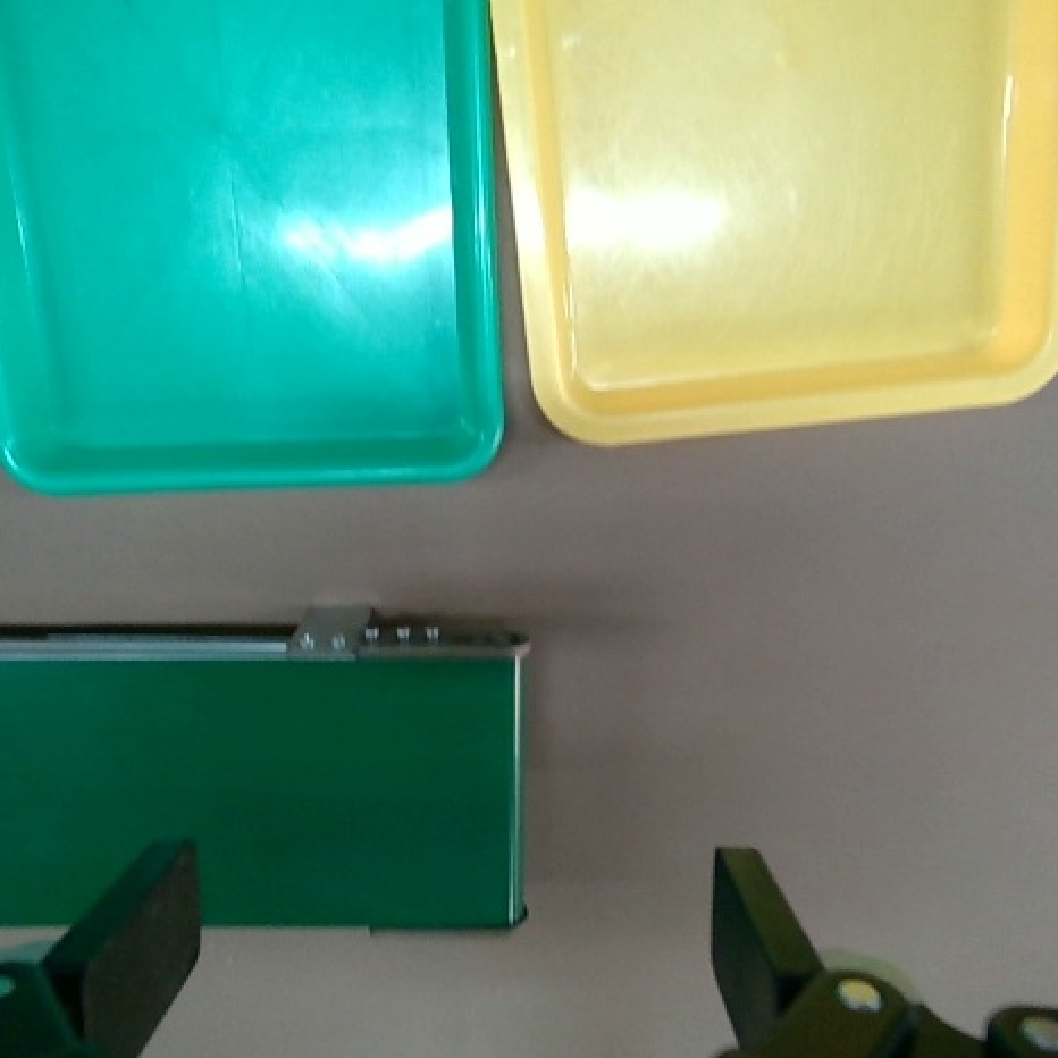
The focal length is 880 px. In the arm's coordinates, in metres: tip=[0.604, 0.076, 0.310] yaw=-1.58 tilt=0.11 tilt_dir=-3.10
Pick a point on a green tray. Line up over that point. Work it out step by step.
Green tray: at (221, 203)
Spot straight below the gripper: (490, 526)
Offset right in the picture ≈ -0.128 m
Offset up in the picture ≈ 0.164 m
Picture right, in the arm's axes = (cos(yaw), sin(yaw)) = (cos(-1.58), sin(-1.58)) = (-0.009, -1.000)
Picture up, in the arm's axes = (-sin(yaw), cos(yaw)) = (1.000, -0.009)
Move = offset right × picture right + offset up × picture up = -0.128 × (-0.009, -1.000) + 0.164 × (1.000, -0.009) = (0.165, 0.127) m
New position = tip + move = (0.604, 0.076) + (0.165, 0.127) = (0.769, 0.203) m
Length of the move = √(0.165² + 0.127²) = 0.208 m
Already lined up (within 0.02 m)? 0.208 ≥ 0.02, so no
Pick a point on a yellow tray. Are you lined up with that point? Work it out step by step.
Yellow tray: at (800, 210)
Spot straight below the gripper: (490, 526)
Offset right in the picture ≈ 0.155 m
Offset up in the picture ≈ 0.157 m
Picture right, in the arm's axes = (cos(yaw), sin(yaw)) = (cos(-1.58), sin(-1.58)) = (-0.009, -1.000)
Picture up, in the arm's axes = (-sin(yaw), cos(yaw)) = (1.000, -0.009)
Move = offset right × picture right + offset up × picture up = 0.155 × (-0.009, -1.000) + 0.157 × (1.000, -0.009) = (0.156, -0.156) m
New position = tip + move = (0.604, 0.076) + (0.156, -0.156) = (0.760, -0.080) m
Length of the move = √(0.156² + (-0.156)²) = 0.221 m
Lined up (within 0.02 m)? 0.221 ≥ 0.02, so no
